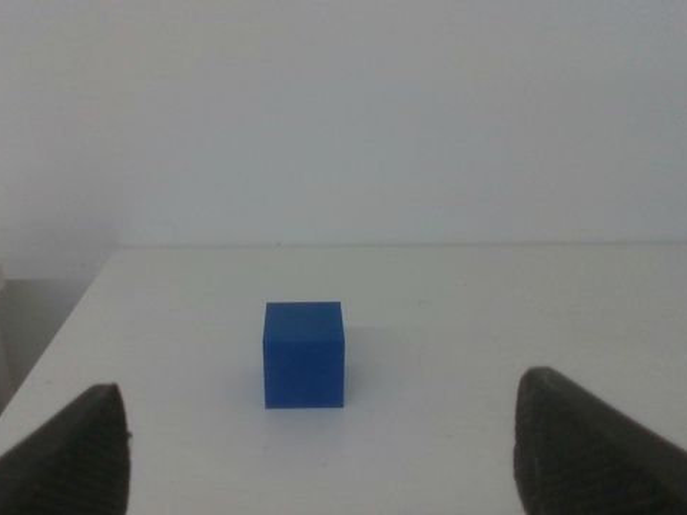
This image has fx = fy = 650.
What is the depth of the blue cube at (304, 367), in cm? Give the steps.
Physical span: about 6.9 cm
Edges: (304, 302), (304, 406)
Span in the image = 406 - 302 = 104 px
Distance = focal length * physical span / span in the image = 650 * 6.9 / 104 = 43.1 cm
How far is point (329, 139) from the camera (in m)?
0.609
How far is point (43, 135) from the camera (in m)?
0.611
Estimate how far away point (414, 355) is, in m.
0.478
